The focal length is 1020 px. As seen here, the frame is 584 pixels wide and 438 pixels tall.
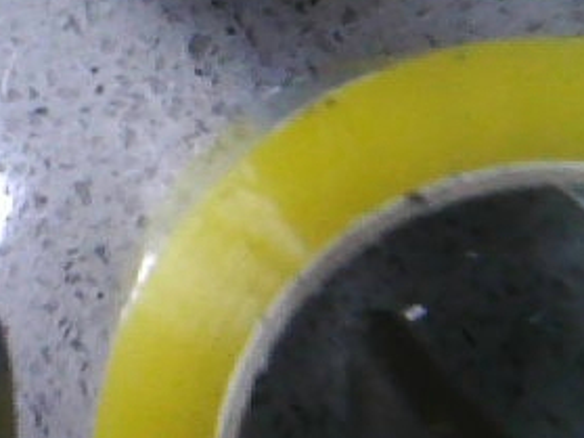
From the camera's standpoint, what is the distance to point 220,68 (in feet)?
0.531

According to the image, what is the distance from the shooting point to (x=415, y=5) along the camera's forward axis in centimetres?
16.5

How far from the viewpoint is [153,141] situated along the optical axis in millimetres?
162

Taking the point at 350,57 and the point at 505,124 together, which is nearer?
the point at 505,124

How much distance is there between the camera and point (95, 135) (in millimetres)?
161

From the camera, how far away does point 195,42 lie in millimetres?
161

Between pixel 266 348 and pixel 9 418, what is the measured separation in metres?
0.029

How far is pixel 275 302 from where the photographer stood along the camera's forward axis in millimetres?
115

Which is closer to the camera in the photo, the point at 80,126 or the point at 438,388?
the point at 438,388

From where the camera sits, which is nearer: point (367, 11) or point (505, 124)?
point (505, 124)

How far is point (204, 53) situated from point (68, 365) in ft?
0.181

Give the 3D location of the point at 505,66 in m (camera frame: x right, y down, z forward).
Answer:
(0.024, -0.017, 0.117)

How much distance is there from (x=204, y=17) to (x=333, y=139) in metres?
0.054

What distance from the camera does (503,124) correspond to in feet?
0.386

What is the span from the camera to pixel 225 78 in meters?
0.162

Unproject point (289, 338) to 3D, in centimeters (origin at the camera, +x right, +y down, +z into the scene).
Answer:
(-0.1, 1.9, 17.0)

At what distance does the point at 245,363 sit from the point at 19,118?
0.215ft

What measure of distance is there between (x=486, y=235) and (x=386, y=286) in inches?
0.71

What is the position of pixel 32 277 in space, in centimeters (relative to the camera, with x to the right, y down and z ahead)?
(-4.2, 1.0, 16.3)

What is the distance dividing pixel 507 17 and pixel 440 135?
0.059 m

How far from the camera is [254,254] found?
114 millimetres
